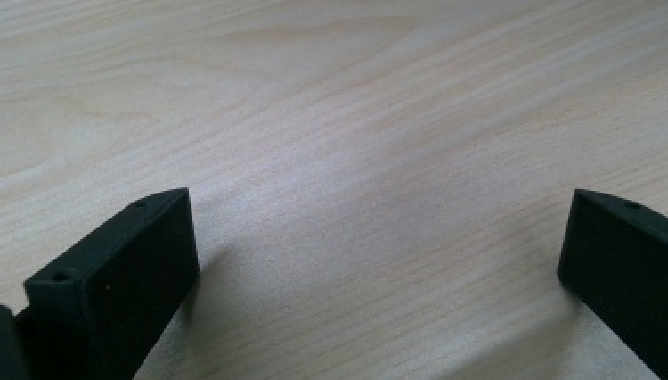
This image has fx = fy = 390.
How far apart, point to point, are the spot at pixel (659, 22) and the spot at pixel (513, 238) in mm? approx. 135mm
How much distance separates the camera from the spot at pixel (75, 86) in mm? approx. 161mm
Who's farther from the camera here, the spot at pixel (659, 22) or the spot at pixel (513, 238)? the spot at pixel (659, 22)
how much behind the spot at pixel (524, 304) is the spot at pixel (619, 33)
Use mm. approx. 49mm
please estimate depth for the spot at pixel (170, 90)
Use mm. approx. 159mm
